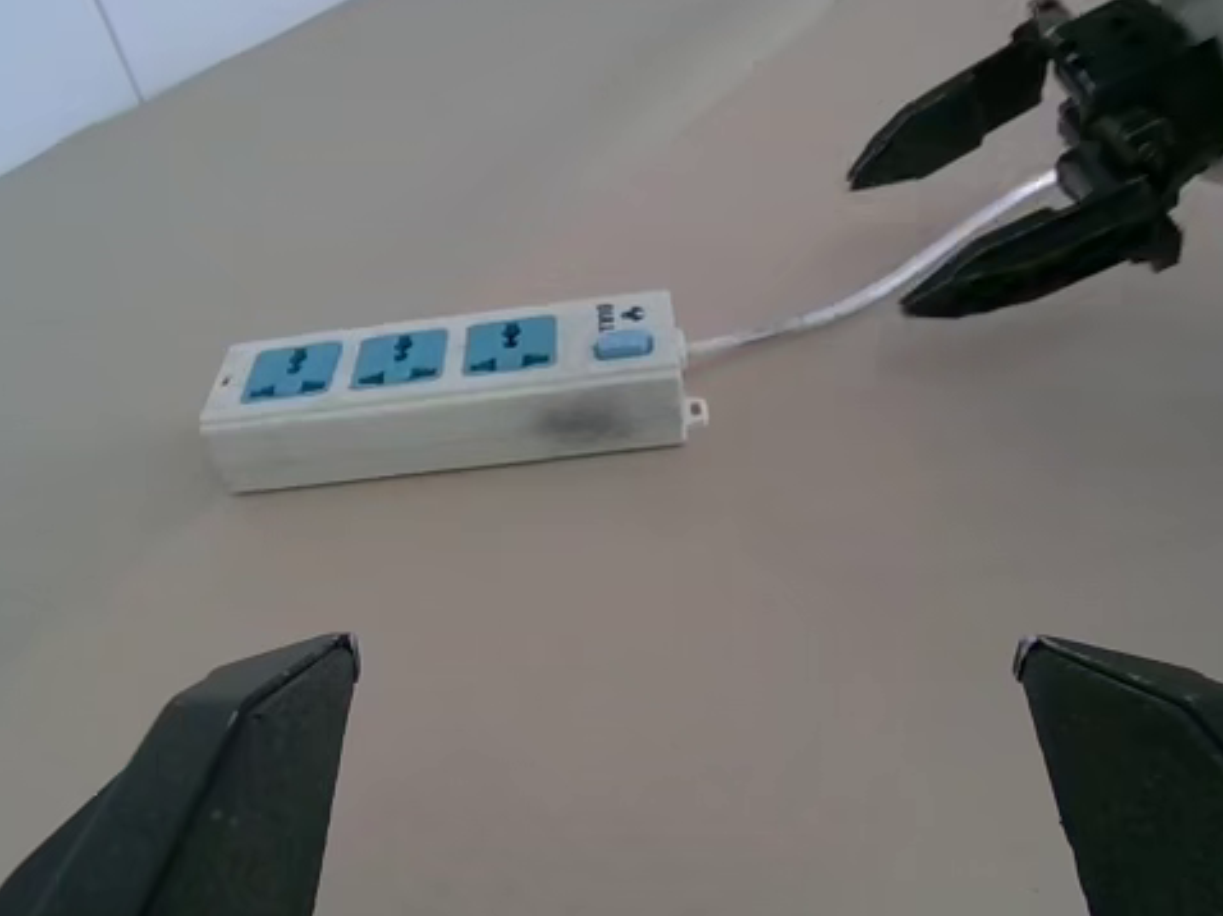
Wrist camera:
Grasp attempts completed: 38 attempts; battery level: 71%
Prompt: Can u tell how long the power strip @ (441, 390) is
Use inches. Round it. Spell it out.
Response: Seven inches.

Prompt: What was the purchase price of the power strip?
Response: The photo does not show this.

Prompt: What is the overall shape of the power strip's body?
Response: An elongated rectangular box.

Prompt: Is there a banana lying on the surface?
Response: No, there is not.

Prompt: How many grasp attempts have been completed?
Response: 38 attempts.

